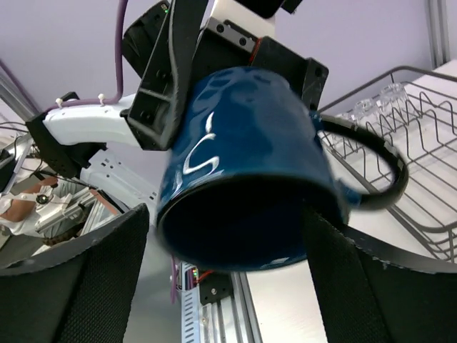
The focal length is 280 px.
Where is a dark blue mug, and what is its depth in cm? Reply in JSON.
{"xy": [248, 163], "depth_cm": 10.4}
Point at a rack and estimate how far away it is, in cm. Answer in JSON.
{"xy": [419, 128], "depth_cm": 59.6}
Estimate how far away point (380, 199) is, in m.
0.137
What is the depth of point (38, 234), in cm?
137.5
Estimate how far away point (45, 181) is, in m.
0.843
